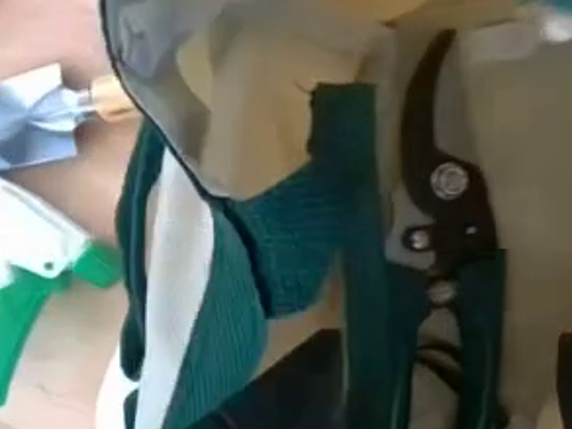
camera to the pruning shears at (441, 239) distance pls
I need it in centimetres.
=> 22.2 centimetres
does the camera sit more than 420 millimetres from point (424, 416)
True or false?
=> false
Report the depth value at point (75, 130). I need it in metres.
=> 0.265 metres
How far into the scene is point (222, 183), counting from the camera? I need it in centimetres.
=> 11.7 centimetres
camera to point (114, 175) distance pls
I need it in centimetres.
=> 26.4 centimetres
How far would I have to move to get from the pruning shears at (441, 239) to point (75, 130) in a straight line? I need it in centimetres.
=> 14.7 centimetres
